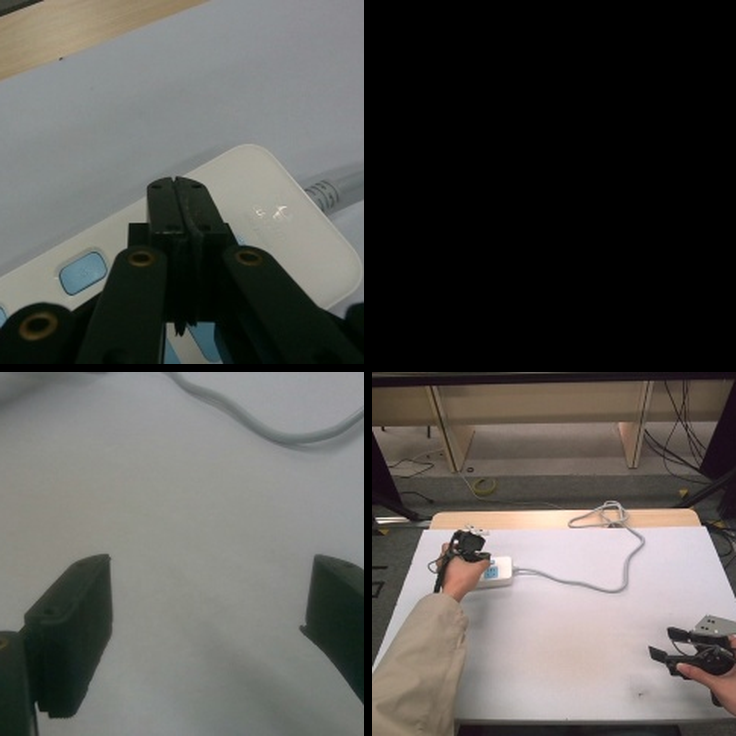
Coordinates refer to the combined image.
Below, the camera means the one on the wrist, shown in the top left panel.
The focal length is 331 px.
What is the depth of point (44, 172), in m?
0.184
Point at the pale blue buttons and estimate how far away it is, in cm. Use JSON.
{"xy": [83, 272], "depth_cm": 12.7}
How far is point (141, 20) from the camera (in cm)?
26.4
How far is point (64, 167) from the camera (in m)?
0.184
